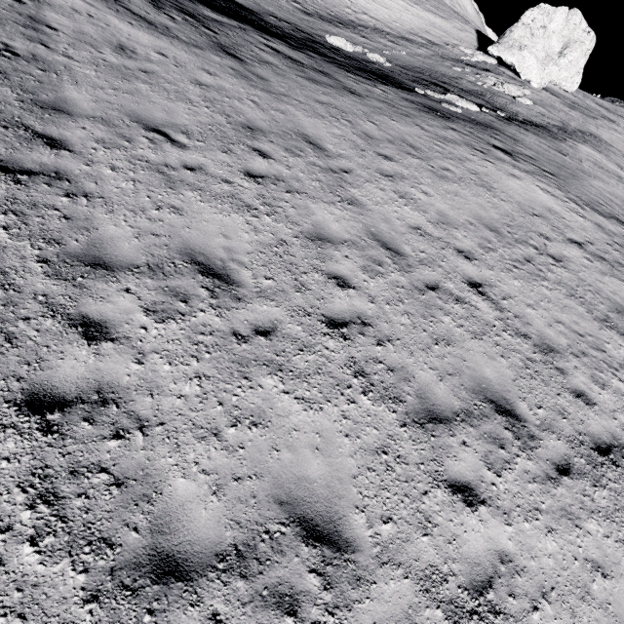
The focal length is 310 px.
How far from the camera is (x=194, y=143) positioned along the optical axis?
282 inches

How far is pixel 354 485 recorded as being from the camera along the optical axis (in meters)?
4.25

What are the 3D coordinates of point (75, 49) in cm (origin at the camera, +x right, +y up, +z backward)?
(-590, 656, -779)

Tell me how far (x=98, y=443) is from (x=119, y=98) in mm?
7616

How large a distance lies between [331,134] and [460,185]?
454 cm

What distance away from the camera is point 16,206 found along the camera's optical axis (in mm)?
4758

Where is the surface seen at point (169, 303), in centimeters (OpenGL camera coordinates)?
(-219, 13, -478)

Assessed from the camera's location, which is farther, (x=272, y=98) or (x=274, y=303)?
(x=272, y=98)

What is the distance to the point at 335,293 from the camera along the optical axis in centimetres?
604

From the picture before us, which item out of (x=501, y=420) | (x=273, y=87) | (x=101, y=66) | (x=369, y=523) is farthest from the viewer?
(x=273, y=87)

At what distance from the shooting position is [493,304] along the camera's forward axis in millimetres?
7500

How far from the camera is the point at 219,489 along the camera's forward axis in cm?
371

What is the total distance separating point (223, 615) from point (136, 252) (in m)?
4.89

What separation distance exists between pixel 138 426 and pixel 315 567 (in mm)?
2665

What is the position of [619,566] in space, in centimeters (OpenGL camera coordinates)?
(490, -406, -497)

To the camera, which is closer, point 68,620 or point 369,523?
point 68,620

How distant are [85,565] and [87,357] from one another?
7.28ft

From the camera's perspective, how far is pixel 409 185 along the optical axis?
9.28m

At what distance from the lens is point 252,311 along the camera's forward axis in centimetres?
520

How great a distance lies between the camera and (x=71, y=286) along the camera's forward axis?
14.5ft

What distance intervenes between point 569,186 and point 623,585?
48.2 feet

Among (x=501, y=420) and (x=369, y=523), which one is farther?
(x=501, y=420)

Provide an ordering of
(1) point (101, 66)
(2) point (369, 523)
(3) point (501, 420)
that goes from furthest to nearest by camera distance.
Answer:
(1) point (101, 66) → (3) point (501, 420) → (2) point (369, 523)
